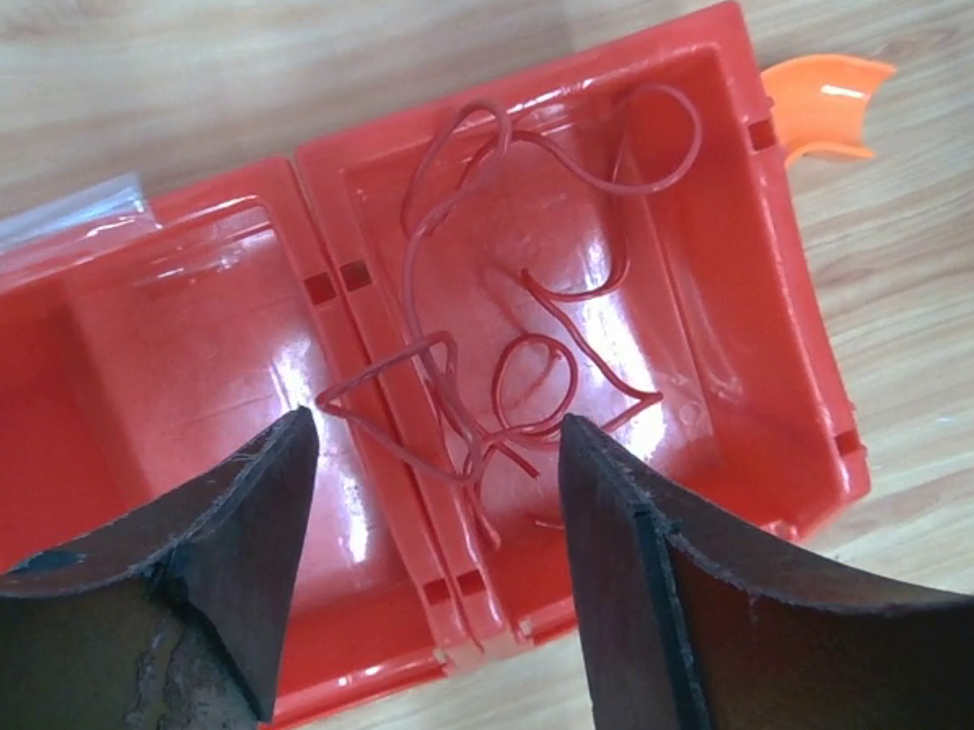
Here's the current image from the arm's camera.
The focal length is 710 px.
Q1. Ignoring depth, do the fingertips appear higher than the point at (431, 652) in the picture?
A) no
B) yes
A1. B

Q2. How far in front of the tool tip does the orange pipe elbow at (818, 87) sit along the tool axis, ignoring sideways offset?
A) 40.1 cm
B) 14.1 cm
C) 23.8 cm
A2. B

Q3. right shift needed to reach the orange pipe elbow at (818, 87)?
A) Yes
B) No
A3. A

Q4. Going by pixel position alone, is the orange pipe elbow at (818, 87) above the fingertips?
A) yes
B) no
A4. A

